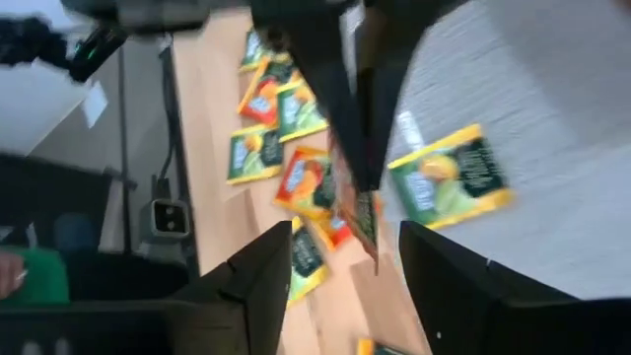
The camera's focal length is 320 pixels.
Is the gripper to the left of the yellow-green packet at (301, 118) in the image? no
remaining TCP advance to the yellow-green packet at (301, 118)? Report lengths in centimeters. about 24.6 cm
